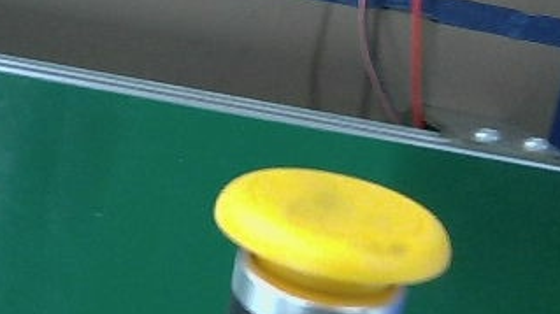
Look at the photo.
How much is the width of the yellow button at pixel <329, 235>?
4.2 centimetres

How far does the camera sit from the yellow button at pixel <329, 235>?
14.0 centimetres

